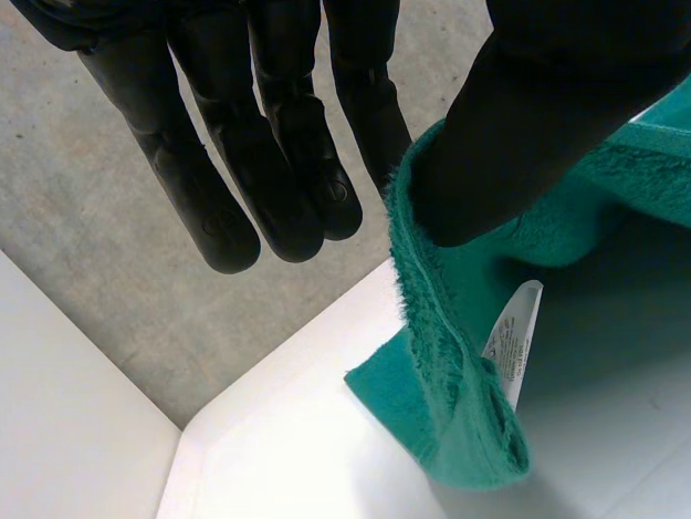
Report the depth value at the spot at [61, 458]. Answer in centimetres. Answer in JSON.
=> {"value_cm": 43.7}
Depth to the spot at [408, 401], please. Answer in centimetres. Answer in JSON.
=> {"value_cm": 35.4}
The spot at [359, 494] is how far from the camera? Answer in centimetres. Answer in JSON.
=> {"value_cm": 30.4}
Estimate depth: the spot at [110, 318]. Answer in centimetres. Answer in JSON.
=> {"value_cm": 65.4}
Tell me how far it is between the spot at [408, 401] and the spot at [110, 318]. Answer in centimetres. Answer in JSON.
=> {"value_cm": 50.8}
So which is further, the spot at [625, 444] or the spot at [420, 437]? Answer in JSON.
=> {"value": "spot at [420, 437]"}
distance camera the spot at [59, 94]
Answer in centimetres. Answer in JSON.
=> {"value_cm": 60.2}
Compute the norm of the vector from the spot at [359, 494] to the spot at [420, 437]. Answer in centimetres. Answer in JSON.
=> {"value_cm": 5.9}
